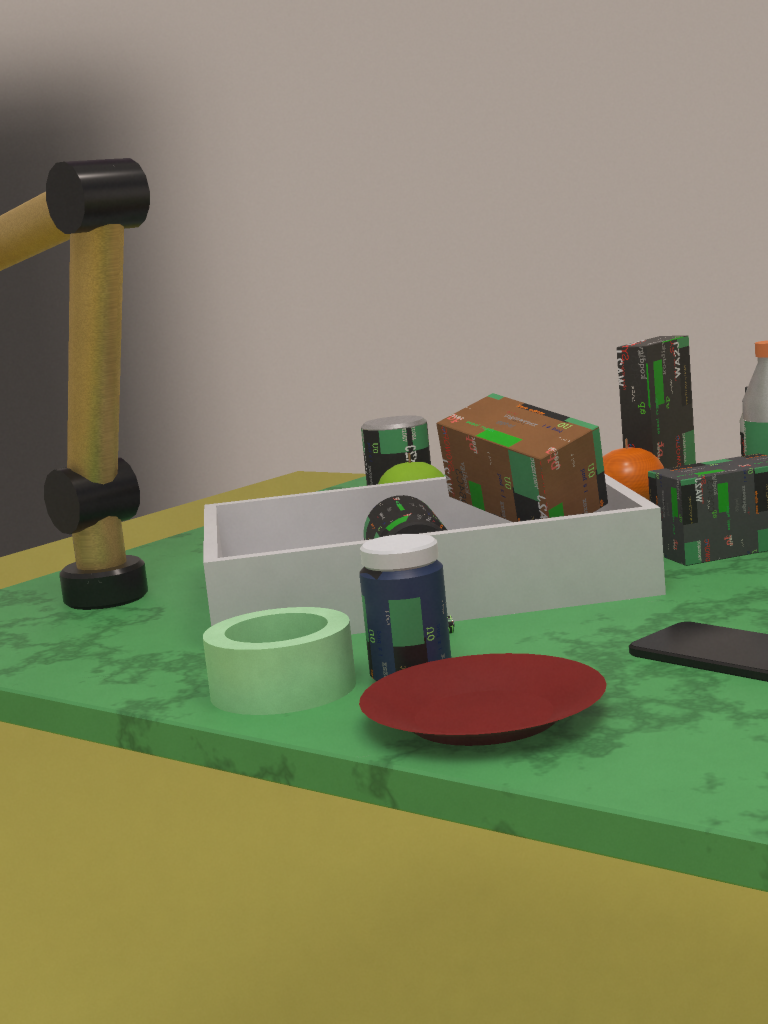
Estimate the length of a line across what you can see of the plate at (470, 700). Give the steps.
Physical span ≈ 15.9 cm
Edges: (361, 709), (605, 689)
Span in the image = √((605 − 361)² + (709 − 689)²) = 245 px
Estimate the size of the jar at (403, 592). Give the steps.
Physical span ≈ 9.5 cm
Edges: (397, 535), (411, 666)
Span in the image = √((411 − 397)² + (666 − 535)²) = 132 px
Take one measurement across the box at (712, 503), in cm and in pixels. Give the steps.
Physical span ≈ 9.1 cm
Edges: (706, 462), (721, 559)
Span in the image = √((721 − 706)² + (559 − 462)²) = 98 px
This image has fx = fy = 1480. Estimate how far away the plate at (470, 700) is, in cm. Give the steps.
Depth = focal length × physical span ÷ span in the image = 1480 × 15.9 ÷ 245 = 96.0 cm
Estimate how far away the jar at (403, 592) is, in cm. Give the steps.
Depth = focal length × physical span ÷ span in the image = 1480 × 9.5 ÷ 132 = 106.5 cm
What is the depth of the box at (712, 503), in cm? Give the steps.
Depth = focal length × physical span ÷ span in the image = 1480 × 9.1 ÷ 98 = 137.4 cm
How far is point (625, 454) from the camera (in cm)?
152.8
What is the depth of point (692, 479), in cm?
132.0
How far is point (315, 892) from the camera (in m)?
2.863
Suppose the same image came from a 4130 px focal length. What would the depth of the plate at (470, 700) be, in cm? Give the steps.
Depth = focal length × physical span ÷ span in the image = 4130 × 15.9 ÷ 245 = 268.0 cm
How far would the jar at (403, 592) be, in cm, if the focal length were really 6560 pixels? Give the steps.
Depth = focal length × physical span ÷ span in the image = 6560 × 9.5 ÷ 132 = 472.1 cm
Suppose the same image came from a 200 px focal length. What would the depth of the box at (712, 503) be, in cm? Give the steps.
Depth = focal length × physical span ÷ span in the image = 200 × 9.1 ÷ 98 = 18.6 cm
